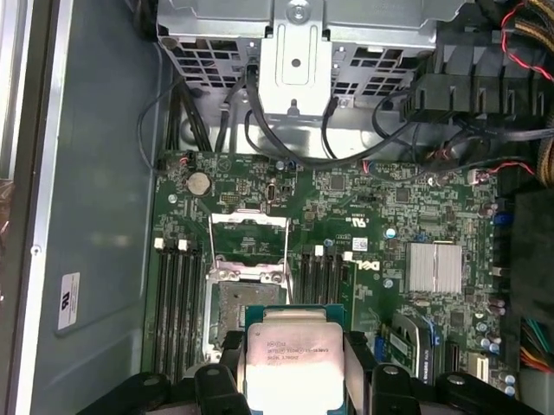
How far away does point (x=38, y=374) sit from the point where this was shot in m? A rough figure will do. About 0.17 meters
How far away does point (x=276, y=166) sit from the point where this was shot in m? A rough figure will do. About 0.31 meters
How far away does point (x=97, y=194) sit from the point where this was shot in m? A rough figure will do. About 0.22 meters
How far away does point (x=404, y=194) sit from the point where this was shot in m? A rough figure will do. About 0.30 meters
